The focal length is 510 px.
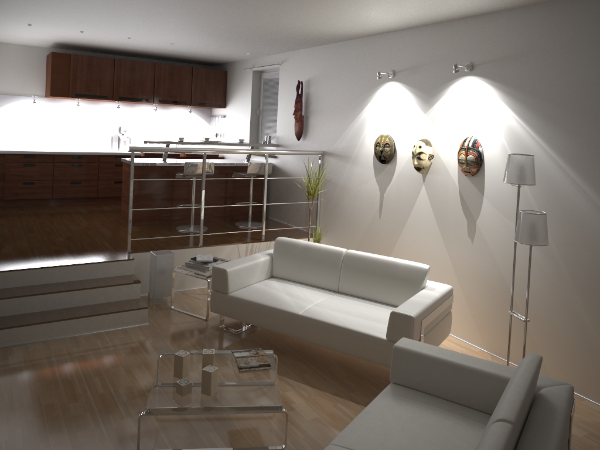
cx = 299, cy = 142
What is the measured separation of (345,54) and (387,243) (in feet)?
7.24

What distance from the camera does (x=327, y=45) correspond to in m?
6.26

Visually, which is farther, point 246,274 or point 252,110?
point 252,110

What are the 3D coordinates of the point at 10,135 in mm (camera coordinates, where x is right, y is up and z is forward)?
(-4302, 117, 7618)

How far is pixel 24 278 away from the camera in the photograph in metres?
4.38

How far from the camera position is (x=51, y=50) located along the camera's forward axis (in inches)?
310

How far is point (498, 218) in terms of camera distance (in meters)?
4.16

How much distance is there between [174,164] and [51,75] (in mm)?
2422

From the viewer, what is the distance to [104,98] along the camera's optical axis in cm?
770

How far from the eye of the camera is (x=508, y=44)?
4.13 meters

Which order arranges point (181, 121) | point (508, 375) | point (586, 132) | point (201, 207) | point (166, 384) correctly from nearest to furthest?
point (508, 375)
point (166, 384)
point (586, 132)
point (201, 207)
point (181, 121)

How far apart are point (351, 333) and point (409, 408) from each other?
3.43 feet

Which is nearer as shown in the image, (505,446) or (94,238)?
(505,446)

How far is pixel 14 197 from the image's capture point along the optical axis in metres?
7.14

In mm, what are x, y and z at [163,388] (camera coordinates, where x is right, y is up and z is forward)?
(-776, -1395, 2911)

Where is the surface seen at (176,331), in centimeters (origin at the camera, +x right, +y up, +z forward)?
(-105, -159, 433)

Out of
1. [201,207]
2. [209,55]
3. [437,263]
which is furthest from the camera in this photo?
[209,55]

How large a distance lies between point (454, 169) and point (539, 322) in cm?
138

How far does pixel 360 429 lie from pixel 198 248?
11.1 ft

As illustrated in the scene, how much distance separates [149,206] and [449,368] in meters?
4.63

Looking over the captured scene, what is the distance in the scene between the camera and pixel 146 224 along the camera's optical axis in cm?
645

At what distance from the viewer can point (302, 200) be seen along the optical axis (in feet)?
21.8
